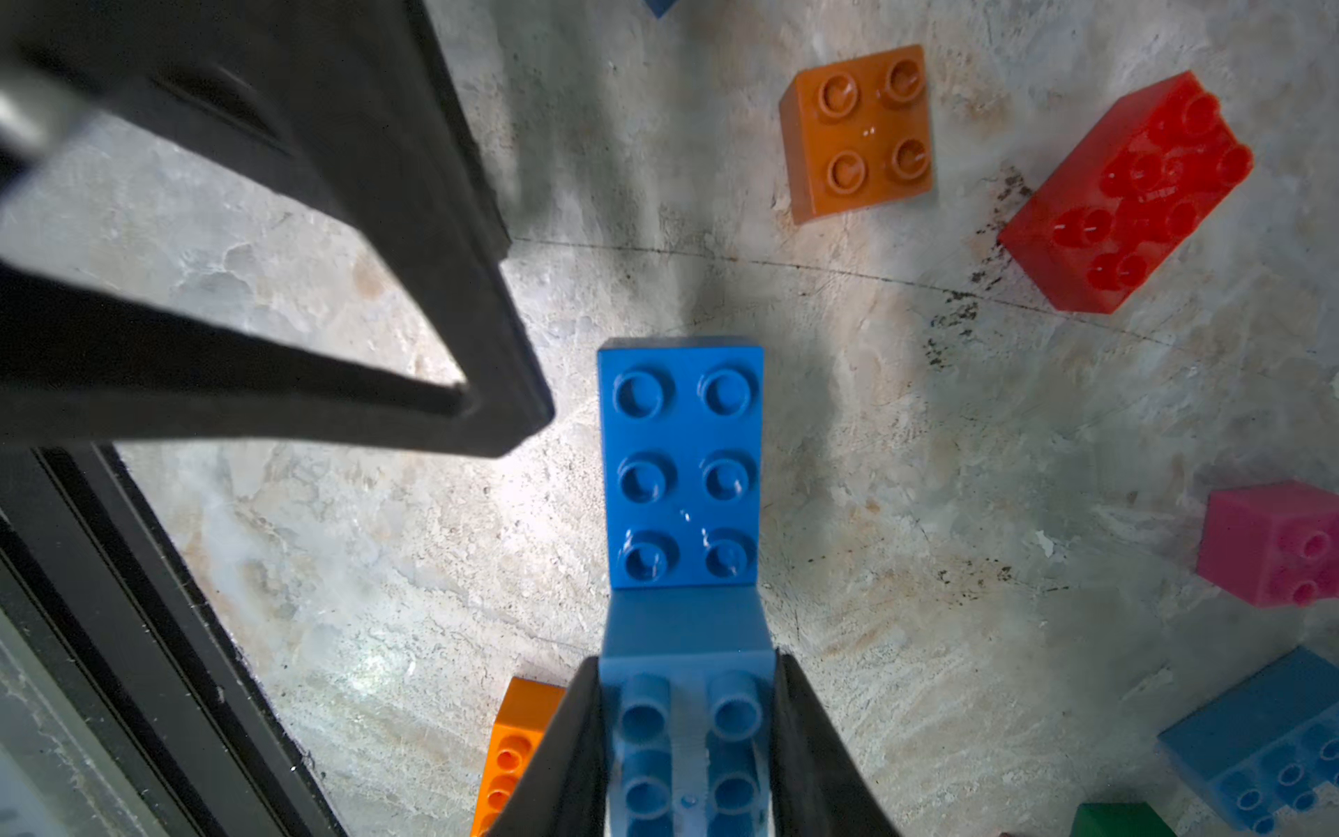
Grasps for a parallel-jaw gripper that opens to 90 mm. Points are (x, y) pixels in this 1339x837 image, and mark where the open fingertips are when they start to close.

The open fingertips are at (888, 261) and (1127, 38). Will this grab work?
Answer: No

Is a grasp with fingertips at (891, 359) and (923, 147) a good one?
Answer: No

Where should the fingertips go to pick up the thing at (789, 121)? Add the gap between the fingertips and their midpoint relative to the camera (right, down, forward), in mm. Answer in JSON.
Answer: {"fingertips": [[748, 171], [939, 124]], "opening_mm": 53, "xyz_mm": [45, -68, 128]}

